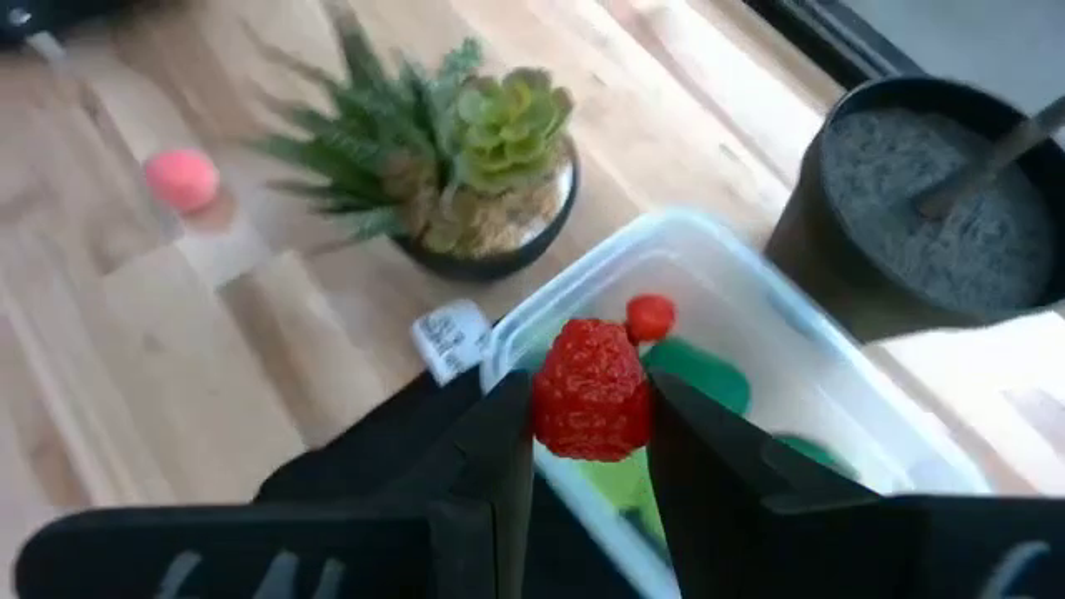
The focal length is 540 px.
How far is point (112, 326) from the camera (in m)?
0.273
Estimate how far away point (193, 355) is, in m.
0.271
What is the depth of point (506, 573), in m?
0.068
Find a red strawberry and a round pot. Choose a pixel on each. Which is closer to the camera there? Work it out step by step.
Red strawberry: pixel (586, 391), depth ≈ 9.8 cm
Round pot: pixel (496, 262), depth ≈ 24.8 cm
Depths: 9.8 < 24.8
Closer to the camera: red strawberry
